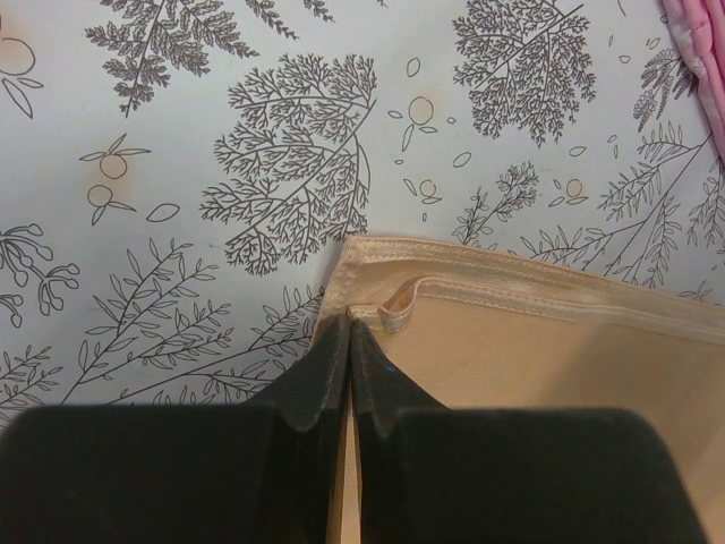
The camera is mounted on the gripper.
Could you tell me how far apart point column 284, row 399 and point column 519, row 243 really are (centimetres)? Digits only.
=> 12.2
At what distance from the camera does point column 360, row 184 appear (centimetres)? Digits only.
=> 14.5
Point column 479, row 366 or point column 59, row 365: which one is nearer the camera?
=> point column 59, row 365
